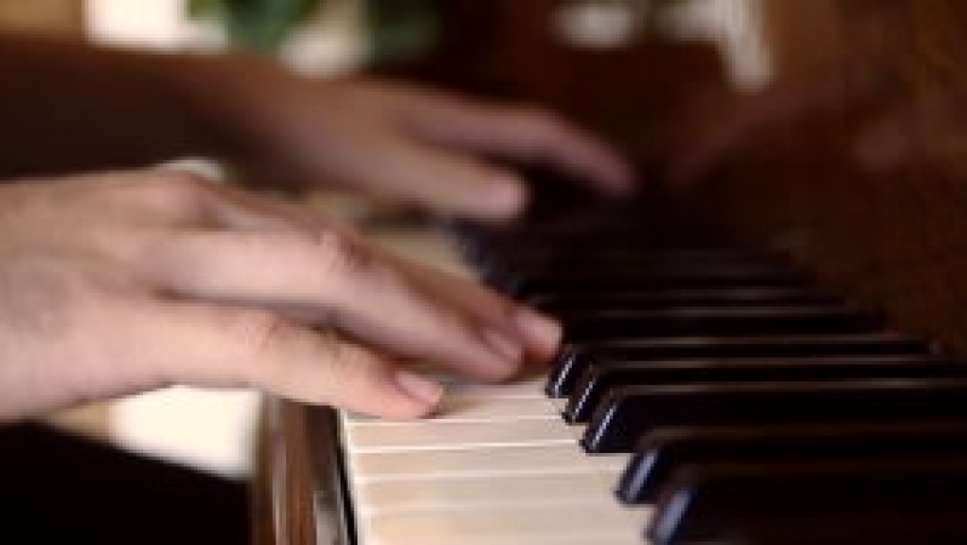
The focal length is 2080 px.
Give me the depth of the ivory colored key seen at [484, 492].
approx. 15.9 inches
Report the depth value at the black key seen at [724, 348].
approx. 18.7 inches
How far is pixel [511, 423] from me, looking through this camera?
approx. 17.5 inches
From this vantage point, how far off is pixel [115, 274]?
approx. 17.9 inches
